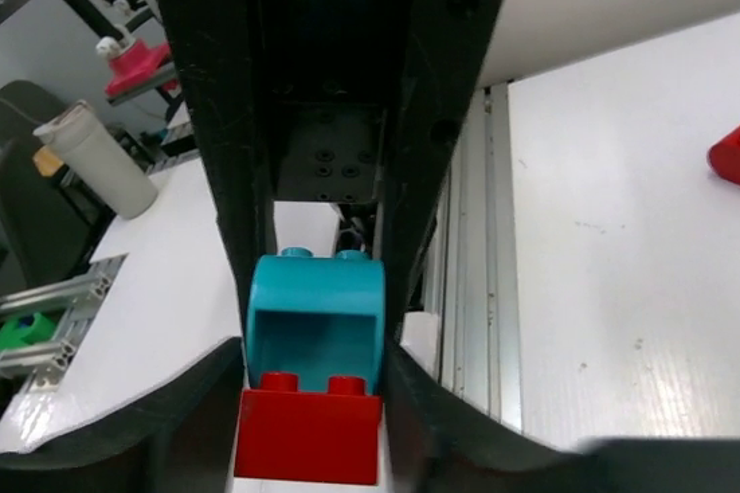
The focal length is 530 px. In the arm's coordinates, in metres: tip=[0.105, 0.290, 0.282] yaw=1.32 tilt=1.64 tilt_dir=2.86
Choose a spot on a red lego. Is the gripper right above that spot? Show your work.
Red lego: pixel (297, 435)
Where the gripper would land: (310, 348)
Gap right in the image: about -0.001 m
Gap up in the image: about -0.028 m
Image right, in the arm's axes = (cos(yaw), sin(yaw)) = (cos(1.32), sin(1.32)) = (0.248, 0.969)
Image up, in the arm's axes = (-sin(yaw), cos(yaw)) = (-0.969, 0.248)
Move = gap right * image right + gap up * image up = -0.001 * (0.248, 0.969) + (-0.028) * (-0.969, 0.248) = (0.027, -0.008) m
New position = tip + move = (0.105, 0.290) + (0.027, -0.008) = (0.132, 0.282) m
Distance to move = sqrt(0.027^2 + (-0.008)^2) = 0.028 m
Lined up (within 0.02 m)? 0.028 >= 0.02, so no
